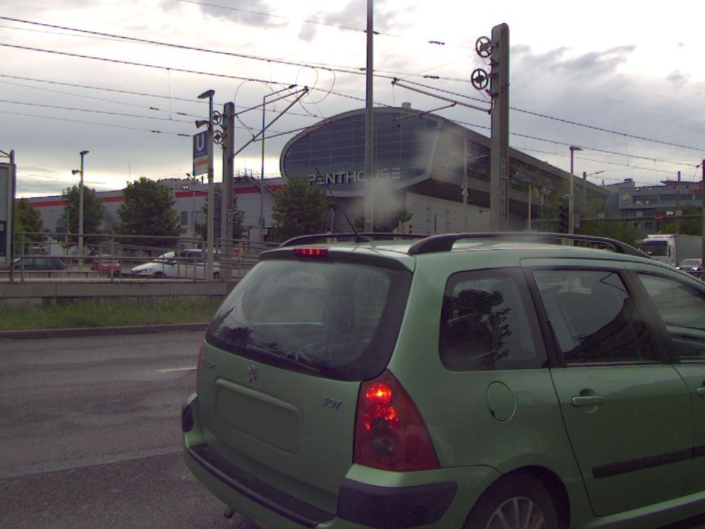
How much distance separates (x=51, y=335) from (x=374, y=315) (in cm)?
850

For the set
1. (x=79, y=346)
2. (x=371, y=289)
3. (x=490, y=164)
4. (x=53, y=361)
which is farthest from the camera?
(x=490, y=164)

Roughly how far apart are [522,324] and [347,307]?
1.32 meters

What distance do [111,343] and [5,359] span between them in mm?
1856

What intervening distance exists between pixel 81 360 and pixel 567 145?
21173 mm

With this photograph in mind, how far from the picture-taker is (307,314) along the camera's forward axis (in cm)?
248

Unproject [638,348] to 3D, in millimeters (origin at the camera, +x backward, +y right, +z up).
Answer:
(-3317, 1255, -356)

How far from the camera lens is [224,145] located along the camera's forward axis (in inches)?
1121

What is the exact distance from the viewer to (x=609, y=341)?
350 cm

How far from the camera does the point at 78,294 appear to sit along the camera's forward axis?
12913 mm

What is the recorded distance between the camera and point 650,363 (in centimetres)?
367

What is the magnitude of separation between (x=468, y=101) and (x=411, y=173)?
57.9 meters

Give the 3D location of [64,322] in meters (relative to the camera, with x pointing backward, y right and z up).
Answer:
(-10.43, -4.53, -0.89)

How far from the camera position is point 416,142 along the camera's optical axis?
77682mm

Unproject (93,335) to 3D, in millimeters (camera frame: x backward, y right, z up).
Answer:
(-9903, -3857, -1021)

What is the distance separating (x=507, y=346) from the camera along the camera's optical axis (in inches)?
139

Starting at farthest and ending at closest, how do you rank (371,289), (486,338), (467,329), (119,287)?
(119,287)
(486,338)
(467,329)
(371,289)

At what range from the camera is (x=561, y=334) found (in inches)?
143

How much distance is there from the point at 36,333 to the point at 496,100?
45.9ft

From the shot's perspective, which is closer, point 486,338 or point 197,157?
point 486,338

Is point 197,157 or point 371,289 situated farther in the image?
point 197,157

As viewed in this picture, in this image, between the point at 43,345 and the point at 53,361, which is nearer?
the point at 53,361

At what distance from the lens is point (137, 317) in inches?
454
